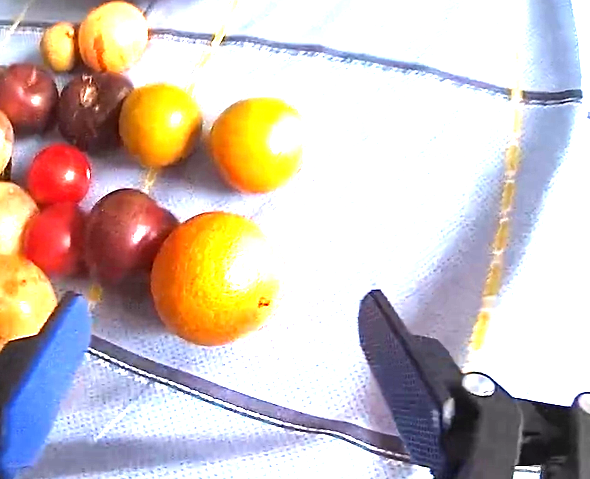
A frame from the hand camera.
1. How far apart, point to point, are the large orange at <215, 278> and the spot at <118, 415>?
Best guess: 70 millimetres.
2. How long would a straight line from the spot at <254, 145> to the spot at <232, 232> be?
I get 36 millimetres.
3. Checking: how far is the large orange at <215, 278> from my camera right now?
Approximately 135 millimetres.
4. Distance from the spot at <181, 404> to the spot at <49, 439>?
roughly 55 millimetres
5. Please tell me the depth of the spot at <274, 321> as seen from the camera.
About 169 millimetres from the camera.
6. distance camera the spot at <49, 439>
The spot at <49, 439> sits about 136 millimetres away.
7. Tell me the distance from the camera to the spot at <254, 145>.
Roughly 157 millimetres from the viewpoint.
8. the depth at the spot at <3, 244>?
It's 155 millimetres away.
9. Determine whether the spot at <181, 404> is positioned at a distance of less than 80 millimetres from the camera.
no
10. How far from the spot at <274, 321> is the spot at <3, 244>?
Somewhere around 118 millimetres.
